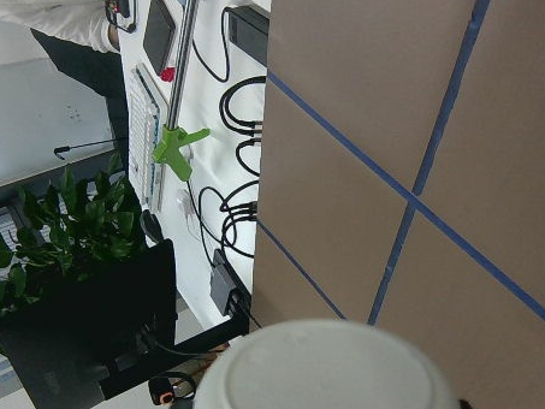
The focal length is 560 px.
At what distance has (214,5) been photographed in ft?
2.682

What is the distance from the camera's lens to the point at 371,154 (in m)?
0.529

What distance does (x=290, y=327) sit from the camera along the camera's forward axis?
134 mm

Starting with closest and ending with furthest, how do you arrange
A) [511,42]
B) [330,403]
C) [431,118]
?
[330,403] < [511,42] < [431,118]

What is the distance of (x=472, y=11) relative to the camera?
38.3cm

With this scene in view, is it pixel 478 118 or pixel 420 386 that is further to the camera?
pixel 478 118

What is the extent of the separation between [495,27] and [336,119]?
206 millimetres

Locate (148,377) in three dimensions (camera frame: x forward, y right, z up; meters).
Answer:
(1.102, -0.247, -0.344)

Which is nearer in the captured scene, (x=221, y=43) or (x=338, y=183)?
(x=338, y=183)

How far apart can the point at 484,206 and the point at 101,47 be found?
133.8 cm

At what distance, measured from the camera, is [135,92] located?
119.3 centimetres

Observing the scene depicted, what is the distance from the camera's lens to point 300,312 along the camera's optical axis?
802mm

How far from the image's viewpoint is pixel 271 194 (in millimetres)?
736

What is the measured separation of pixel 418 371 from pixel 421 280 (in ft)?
1.422

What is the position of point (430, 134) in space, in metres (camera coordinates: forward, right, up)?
(0.456, 0.129, 0.058)

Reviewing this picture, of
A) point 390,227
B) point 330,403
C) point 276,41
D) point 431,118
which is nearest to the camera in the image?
point 330,403

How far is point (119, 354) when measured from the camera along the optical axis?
1.108 metres

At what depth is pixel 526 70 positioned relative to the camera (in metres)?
0.363

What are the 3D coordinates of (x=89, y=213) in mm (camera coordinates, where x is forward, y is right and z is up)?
(2819, -921, -46)

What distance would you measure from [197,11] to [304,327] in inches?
31.78

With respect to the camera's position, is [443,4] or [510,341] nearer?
[443,4]

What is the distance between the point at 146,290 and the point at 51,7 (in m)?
0.862

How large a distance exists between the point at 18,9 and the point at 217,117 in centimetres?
79.5
